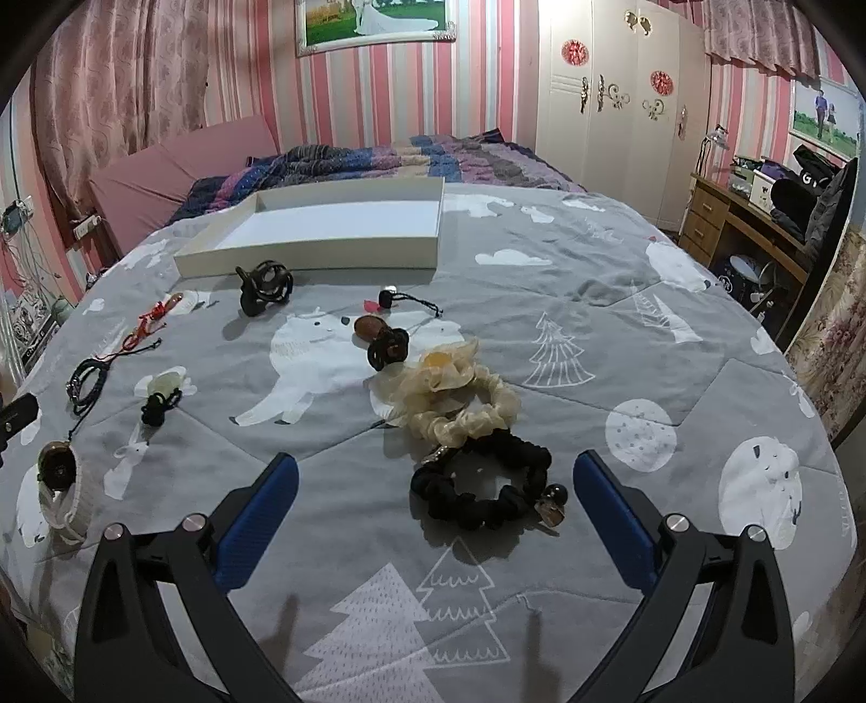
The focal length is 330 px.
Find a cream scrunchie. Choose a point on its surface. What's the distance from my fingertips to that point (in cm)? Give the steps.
Where the fingertips would meet: pixel (436, 447), depth ≈ 12.9 cm
Cream scrunchie: pixel (419, 393), depth ≈ 18.4 cm
Ahead = object depth − fingertip depth = 18.4 − 12.9 = 5.5 cm
Right of the fingertips ≈ -0.9 cm
Down from the fingertips ≈ -1.5 cm
Distance = √(ahead² + right² + down²) = √(5.5² + (-0.9)² + (-1.5)²) = 5.8 cm
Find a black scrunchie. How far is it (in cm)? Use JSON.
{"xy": [515, 455], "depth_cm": 16.4}
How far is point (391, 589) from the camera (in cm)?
12.2
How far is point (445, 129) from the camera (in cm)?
242.2
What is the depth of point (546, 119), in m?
1.836
